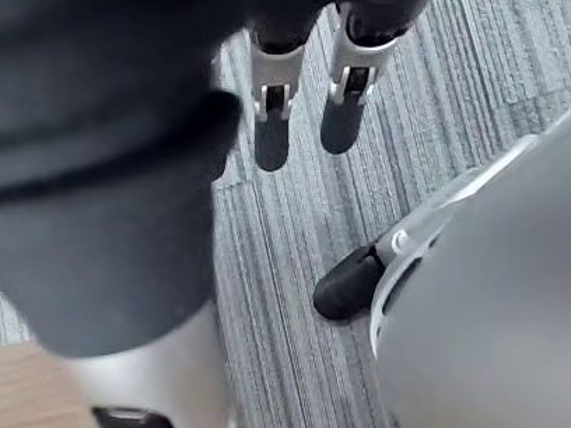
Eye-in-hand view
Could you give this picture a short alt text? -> Black-tipped robotic fingers above a striped grey carpet
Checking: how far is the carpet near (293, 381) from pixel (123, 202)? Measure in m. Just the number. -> 0.575
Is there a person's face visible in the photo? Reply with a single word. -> No
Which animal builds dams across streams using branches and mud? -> The beaver
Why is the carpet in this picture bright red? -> The carpet isn't red; it's grey with a streaky, striped pattern.
